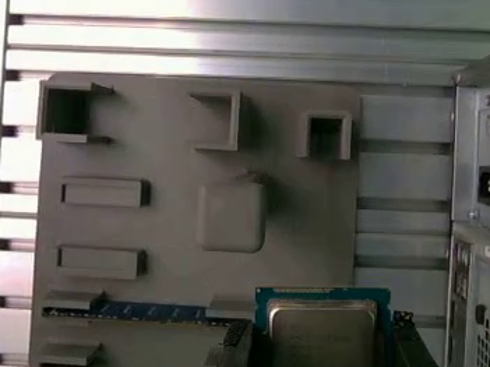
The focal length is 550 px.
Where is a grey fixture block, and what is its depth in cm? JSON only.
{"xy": [130, 193], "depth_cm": 37.0}
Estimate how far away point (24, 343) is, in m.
0.38
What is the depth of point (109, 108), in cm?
38.4
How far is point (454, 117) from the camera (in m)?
0.38
